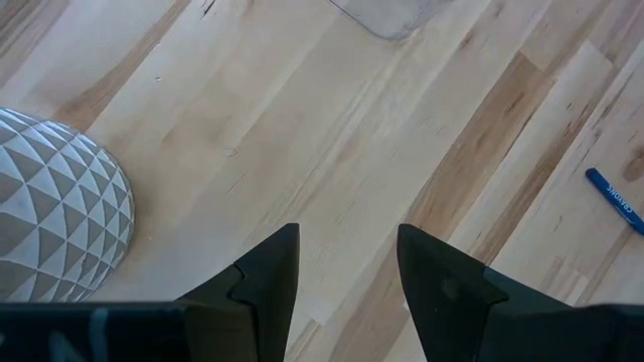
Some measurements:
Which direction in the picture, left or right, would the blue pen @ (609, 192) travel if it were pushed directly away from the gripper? right
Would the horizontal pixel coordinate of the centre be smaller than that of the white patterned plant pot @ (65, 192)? no
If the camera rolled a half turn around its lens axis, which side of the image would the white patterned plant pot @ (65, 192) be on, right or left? right
